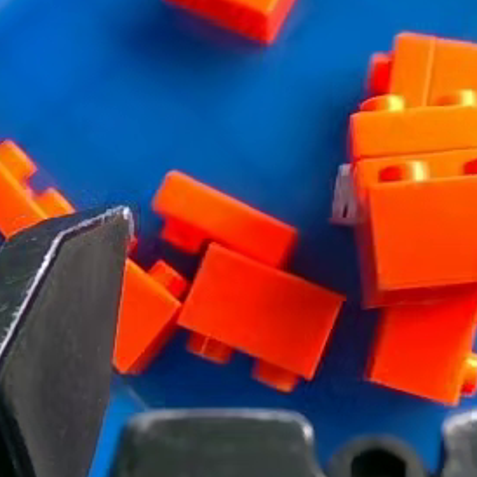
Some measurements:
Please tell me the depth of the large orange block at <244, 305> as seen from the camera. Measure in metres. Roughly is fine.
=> I'd estimate 0.14m.
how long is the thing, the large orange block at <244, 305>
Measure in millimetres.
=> Approximately 30mm.
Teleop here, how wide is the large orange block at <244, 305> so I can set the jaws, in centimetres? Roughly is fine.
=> Around 2cm across.
